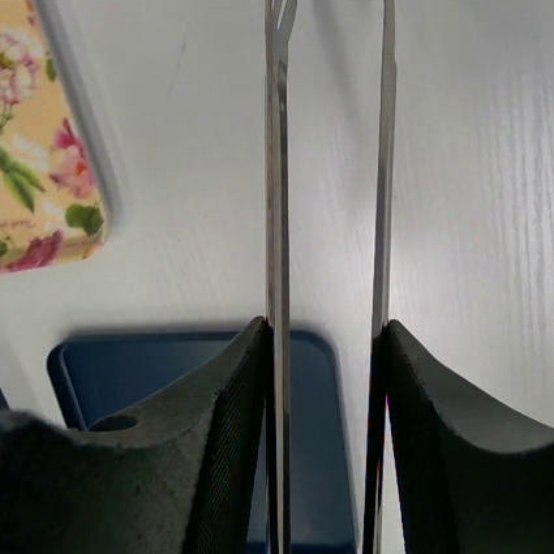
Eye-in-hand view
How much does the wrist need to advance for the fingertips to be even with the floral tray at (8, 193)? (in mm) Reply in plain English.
The forward distance from the fingertips along the approach axis to the floral tray is 135mm.
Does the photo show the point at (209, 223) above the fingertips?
Yes.
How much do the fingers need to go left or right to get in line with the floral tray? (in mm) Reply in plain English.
The horizontal offset in the image from the tool tip to the floral tray is 184mm left.
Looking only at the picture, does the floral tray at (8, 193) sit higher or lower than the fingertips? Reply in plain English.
In the picture, the floral tray at (8, 193) appears higher than the fingertips.
